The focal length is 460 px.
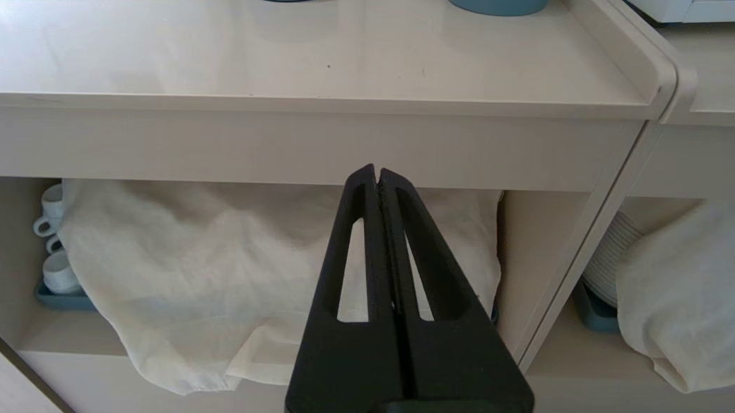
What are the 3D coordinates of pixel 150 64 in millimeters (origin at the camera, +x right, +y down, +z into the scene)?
(-208, -136, 427)

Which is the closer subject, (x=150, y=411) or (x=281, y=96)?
(x=281, y=96)

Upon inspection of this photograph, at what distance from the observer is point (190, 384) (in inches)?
29.38

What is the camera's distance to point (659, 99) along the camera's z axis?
1.268 ft

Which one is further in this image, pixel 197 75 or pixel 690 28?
pixel 690 28

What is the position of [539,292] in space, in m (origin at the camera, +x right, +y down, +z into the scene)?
(0.218, 0.110, 0.608)

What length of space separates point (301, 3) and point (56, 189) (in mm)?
544

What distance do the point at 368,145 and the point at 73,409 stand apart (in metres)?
0.88

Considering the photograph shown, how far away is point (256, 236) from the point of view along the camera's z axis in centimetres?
67.3

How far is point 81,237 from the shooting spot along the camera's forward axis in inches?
27.73

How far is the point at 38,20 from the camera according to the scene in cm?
50.0

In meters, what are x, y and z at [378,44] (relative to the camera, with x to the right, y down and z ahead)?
(0.010, -0.164, 0.466)

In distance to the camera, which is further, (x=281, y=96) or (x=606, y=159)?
(x=606, y=159)

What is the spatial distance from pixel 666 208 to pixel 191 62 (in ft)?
2.06

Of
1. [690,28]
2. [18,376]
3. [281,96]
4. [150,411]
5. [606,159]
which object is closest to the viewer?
[281,96]

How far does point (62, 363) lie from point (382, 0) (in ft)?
2.53

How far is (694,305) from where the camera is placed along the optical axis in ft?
2.37

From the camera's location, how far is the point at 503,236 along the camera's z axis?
0.74 metres

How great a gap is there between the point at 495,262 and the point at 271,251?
0.34 metres

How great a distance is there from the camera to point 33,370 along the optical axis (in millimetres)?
776

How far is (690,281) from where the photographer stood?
2.290 feet

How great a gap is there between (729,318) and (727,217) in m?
0.20

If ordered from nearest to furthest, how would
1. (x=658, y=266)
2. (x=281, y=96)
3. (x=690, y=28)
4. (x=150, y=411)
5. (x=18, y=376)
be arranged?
(x=281, y=96)
(x=690, y=28)
(x=658, y=266)
(x=18, y=376)
(x=150, y=411)
